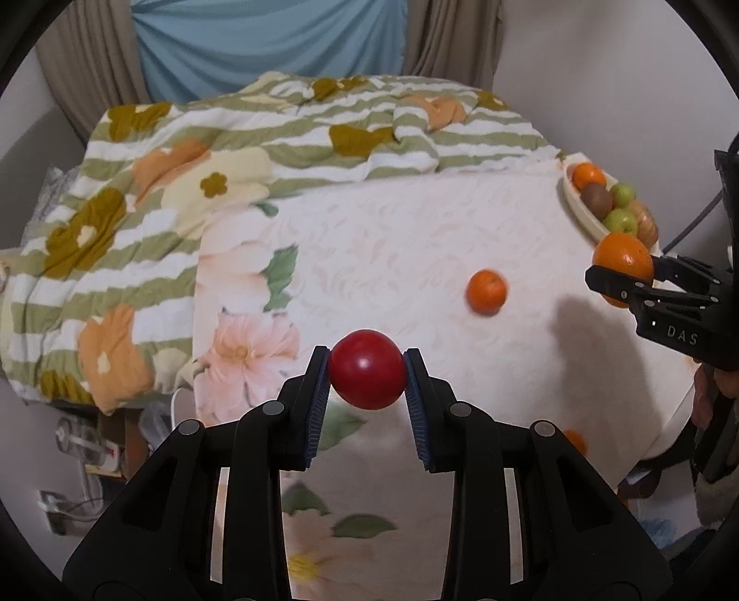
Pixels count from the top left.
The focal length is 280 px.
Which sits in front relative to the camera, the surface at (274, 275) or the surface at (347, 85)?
The surface at (274, 275).

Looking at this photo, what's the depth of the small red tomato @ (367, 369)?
10.1 cm.

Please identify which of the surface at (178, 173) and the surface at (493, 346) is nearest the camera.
The surface at (493, 346).

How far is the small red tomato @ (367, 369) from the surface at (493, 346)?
15.7 cm.

